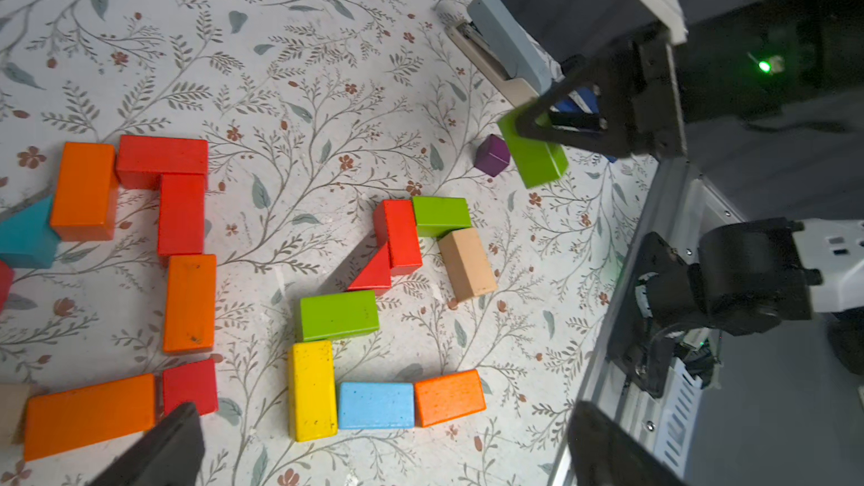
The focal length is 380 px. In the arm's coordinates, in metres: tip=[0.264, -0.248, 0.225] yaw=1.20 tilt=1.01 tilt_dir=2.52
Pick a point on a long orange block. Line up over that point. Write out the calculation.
Long orange block: pixel (87, 189)
Spot straight below the gripper: (279, 422)
Error right in the picture ≈ -0.147 m
Error up in the picture ≈ 0.130 m
Picture right, in the arm's axes = (cos(yaw), sin(yaw)) = (cos(1.20), sin(1.20)) = (0.362, 0.932)
Picture up, in the arm's axes = (-sin(yaw), cos(yaw)) = (-0.932, 0.362)
Move = error right × picture right + error up × picture up = -0.147 × (0.362, 0.932) + 0.130 × (-0.932, 0.362) = (-0.174, -0.090) m
New position = tip + move = (0.264, -0.248) + (-0.174, -0.090) = (0.090, -0.338) m
Length of the move = √((-0.174)² + (-0.090)²) = 0.196 m
Lined up to begin with (within 0.02 m)? 0.196 ≥ 0.02, so no
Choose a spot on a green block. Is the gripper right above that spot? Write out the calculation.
Green block: pixel (341, 315)
Spot straight below the gripper: (279, 422)
Error right in the picture ≈ 0.034 m
Error up in the picture ≈ 0.066 m
Picture right, in the arm's axes = (cos(yaw), sin(yaw)) = (cos(1.20), sin(1.20)) = (0.362, 0.932)
Picture up, in the arm's axes = (-sin(yaw), cos(yaw)) = (-0.932, 0.362)
Move = error right × picture right + error up × picture up = 0.034 × (0.362, 0.932) + 0.066 × (-0.932, 0.362) = (-0.049, 0.056) m
New position = tip + move = (0.264, -0.248) + (-0.049, 0.056) = (0.215, -0.192) m
Length of the move = √((-0.049)² + 0.056²) = 0.074 m
Lined up (within 0.02 m)? 0.074 ≥ 0.02, so no
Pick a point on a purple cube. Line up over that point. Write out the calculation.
Purple cube: pixel (493, 154)
Spot straight below the gripper: (279, 422)
Error right in the picture ≈ 0.198 m
Error up in the picture ≈ 0.242 m
Picture right, in the arm's axes = (cos(yaw), sin(yaw)) = (cos(1.20), sin(1.20)) = (0.362, 0.932)
Picture up, in the arm's axes = (-sin(yaw), cos(yaw)) = (-0.932, 0.362)
Move = error right × picture right + error up × picture up = 0.198 × (0.362, 0.932) + 0.242 × (-0.932, 0.362) = (-0.154, 0.272) m
New position = tip + move = (0.264, -0.248) + (-0.154, 0.272) = (0.110, 0.024) m
Length of the move = √((-0.154)² + 0.272²) = 0.313 m
Lined up to begin with (within 0.02 m)? 0.313 ≥ 0.02, so no
